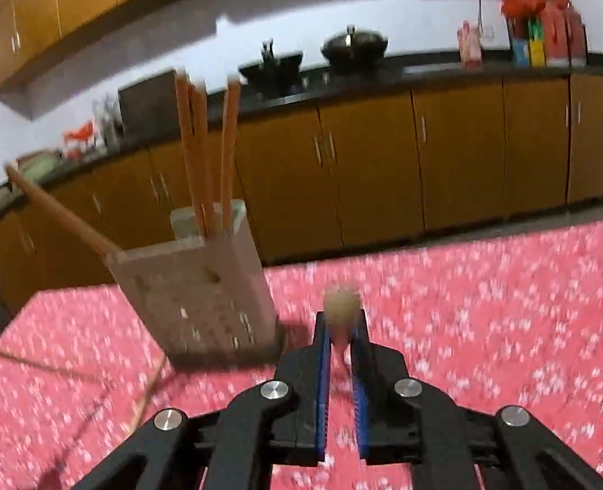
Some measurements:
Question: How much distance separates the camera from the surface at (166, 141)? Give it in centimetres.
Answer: 138.3

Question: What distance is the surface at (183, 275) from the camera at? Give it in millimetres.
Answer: 274

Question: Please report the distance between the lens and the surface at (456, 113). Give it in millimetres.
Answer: 1248

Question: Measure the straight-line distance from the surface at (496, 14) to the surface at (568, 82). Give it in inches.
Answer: 27.0

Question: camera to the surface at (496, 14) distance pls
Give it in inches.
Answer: 56.2

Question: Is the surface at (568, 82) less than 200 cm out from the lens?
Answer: Yes.

